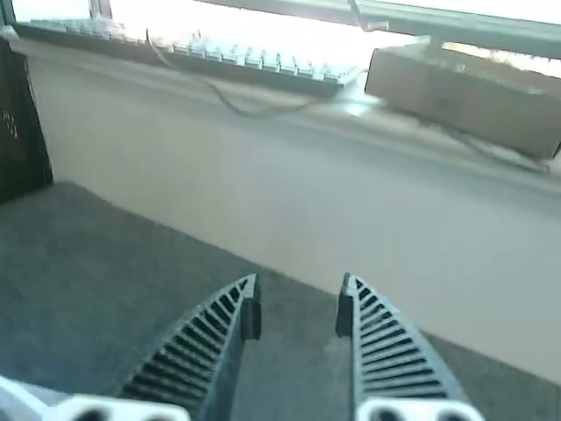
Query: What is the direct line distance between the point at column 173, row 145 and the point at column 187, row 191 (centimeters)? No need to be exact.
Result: 7
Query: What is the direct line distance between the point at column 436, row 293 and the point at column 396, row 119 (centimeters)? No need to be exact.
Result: 22
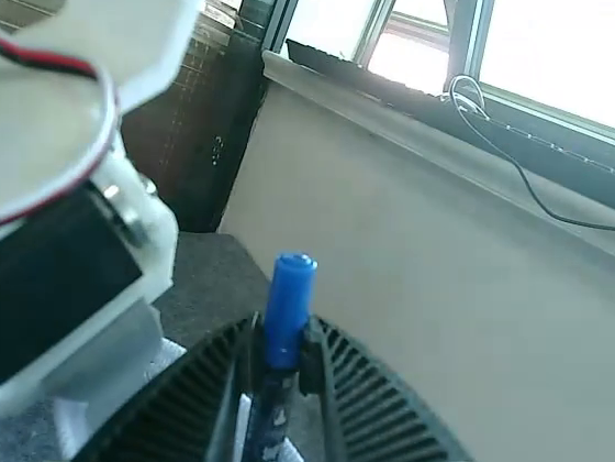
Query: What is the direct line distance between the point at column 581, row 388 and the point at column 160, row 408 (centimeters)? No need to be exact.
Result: 40
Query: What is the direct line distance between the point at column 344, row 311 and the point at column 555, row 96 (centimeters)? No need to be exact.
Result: 50
